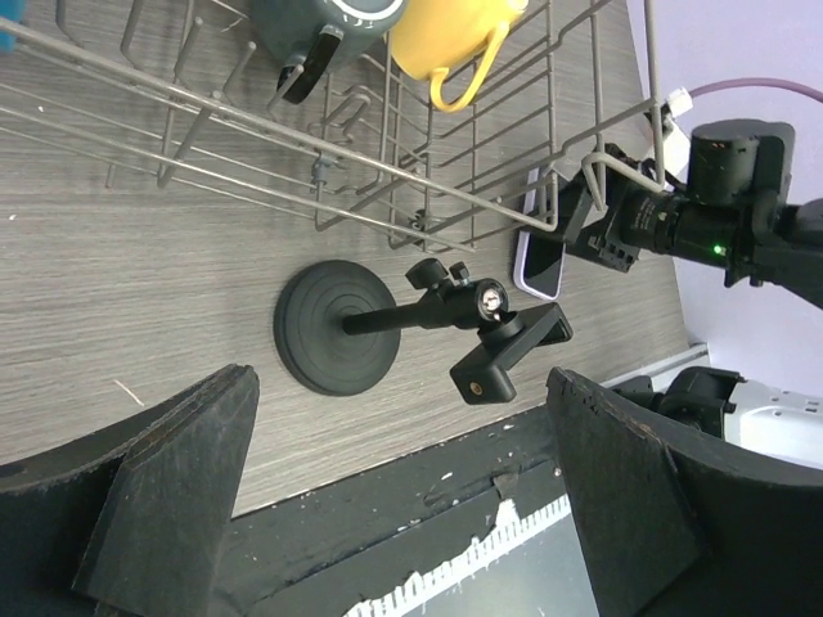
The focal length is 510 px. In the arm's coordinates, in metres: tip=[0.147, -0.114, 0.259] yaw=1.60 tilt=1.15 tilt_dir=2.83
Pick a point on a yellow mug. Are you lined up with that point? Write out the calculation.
Yellow mug: pixel (439, 35)
Going straight down, the gripper lands at: (189, 384)
Error right in the image ≈ 0.146 m
Error up in the image ≈ 0.274 m
Image right, in the arm's axes = (cos(yaw), sin(yaw)) = (cos(1.60), sin(1.60)) = (-0.029, 1.000)
Image up, in the arm's axes = (-sin(yaw), cos(yaw)) = (-1.000, -0.029)
Move = error right × image right + error up × image up = 0.146 × (-0.029, 1.000) + 0.274 × (-1.000, -0.029) = (-0.278, 0.138) m
New position = tip + move = (0.147, -0.114) + (-0.278, 0.138) = (-0.131, 0.024) m
Distance to move = √((-0.278)² + 0.138²) = 0.310 m
Lined up (within 0.02 m)? 0.310 ≥ 0.02, so no
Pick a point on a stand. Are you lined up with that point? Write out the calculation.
Stand: pixel (338, 320)
Going straight down, the gripper lands at: (189, 384)
Error right in the image ≈ 0.107 m
Error up in the image ≈ 0.051 m
Image right, in the arm's axes = (cos(yaw), sin(yaw)) = (cos(1.60), sin(1.60)) = (-0.029, 1.000)
Image up, in the arm's axes = (-sin(yaw), cos(yaw)) = (-1.000, -0.029)
Move = error right × image right + error up × image up = 0.107 × (-0.029, 1.000) + 0.051 × (-1.000, -0.029) = (-0.054, 0.106) m
New position = tip + move = (0.147, -0.114) + (-0.054, 0.106) = (0.093, -0.008) m
Distance to move = √((-0.054)² + 0.106²) = 0.119 m
Lined up (within 0.02 m)? 0.119 ≥ 0.02, so no
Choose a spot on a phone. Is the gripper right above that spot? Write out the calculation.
Phone: pixel (538, 257)
Going straight down, the gripper lands at: (189, 384)
Error right in the image ≈ 0.355 m
Error up in the image ≈ 0.142 m
Image right, in the arm's axes = (cos(yaw), sin(yaw)) = (cos(1.60), sin(1.60)) = (-0.029, 1.000)
Image up, in the arm's axes = (-sin(yaw), cos(yaw)) = (-1.000, -0.029)
Move = error right × image right + error up × image up = 0.355 × (-0.029, 1.000) + 0.142 × (-1.000, -0.029) = (-0.152, 0.351) m
New position = tip + move = (0.147, -0.114) + (-0.152, 0.351) = (-0.005, 0.237) m
Distance to move = √((-0.152)² + 0.351²) = 0.382 m
Lined up (within 0.02 m)? 0.382 ≥ 0.02, so no
